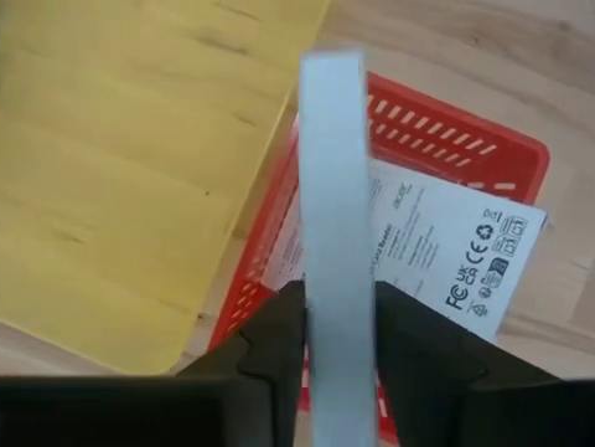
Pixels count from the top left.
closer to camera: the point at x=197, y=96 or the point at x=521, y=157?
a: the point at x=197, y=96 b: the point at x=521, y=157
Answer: b: the point at x=521, y=157
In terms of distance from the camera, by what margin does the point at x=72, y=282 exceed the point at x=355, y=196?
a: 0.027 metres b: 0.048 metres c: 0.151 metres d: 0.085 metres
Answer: c: 0.151 metres
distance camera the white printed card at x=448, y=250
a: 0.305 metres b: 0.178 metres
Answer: b: 0.178 metres
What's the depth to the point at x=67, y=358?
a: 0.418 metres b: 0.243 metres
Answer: b: 0.243 metres
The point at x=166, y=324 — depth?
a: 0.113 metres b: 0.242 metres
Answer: b: 0.242 metres
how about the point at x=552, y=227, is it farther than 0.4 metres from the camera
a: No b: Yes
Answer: a: No
